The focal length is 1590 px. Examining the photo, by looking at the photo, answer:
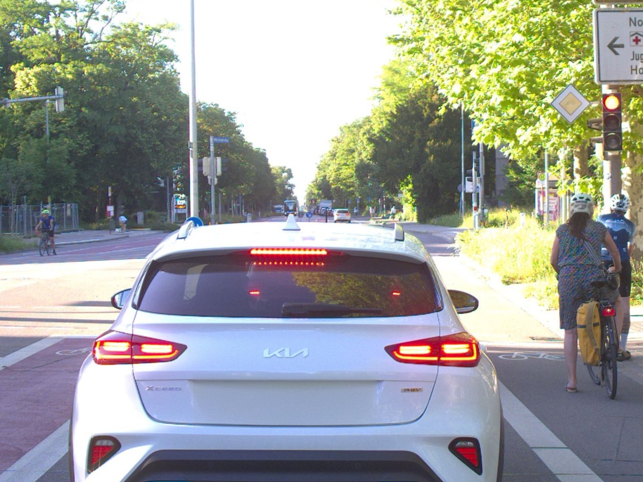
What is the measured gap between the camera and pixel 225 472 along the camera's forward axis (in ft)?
20.0

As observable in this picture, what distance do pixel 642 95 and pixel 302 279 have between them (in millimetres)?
19912

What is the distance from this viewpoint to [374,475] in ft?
20.0

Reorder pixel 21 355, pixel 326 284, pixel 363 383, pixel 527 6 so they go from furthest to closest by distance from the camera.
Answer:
pixel 527 6 → pixel 21 355 → pixel 326 284 → pixel 363 383

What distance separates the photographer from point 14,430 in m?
11.2

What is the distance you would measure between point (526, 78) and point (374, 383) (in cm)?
1775

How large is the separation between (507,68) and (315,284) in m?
18.0

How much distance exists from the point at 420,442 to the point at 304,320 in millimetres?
650

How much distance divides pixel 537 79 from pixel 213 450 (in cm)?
1796

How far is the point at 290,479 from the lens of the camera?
610cm

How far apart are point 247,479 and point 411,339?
839 millimetres

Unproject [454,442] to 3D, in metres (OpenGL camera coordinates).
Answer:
(0.52, -0.78, -6.19)

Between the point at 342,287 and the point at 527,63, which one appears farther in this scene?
the point at 527,63

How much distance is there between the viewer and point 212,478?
615cm

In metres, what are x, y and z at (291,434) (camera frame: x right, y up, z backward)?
(-0.11, -0.74, -6.12)

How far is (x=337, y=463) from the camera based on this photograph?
6.06 m

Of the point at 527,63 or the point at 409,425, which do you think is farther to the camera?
the point at 527,63

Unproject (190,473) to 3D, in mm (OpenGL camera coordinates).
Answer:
(-501, -886, -6111)

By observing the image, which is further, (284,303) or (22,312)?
(22,312)

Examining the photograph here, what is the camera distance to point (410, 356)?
618 cm

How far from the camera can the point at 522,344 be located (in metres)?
18.6

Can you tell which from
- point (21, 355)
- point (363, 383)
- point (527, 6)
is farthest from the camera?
point (527, 6)

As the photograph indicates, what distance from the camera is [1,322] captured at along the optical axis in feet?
70.0
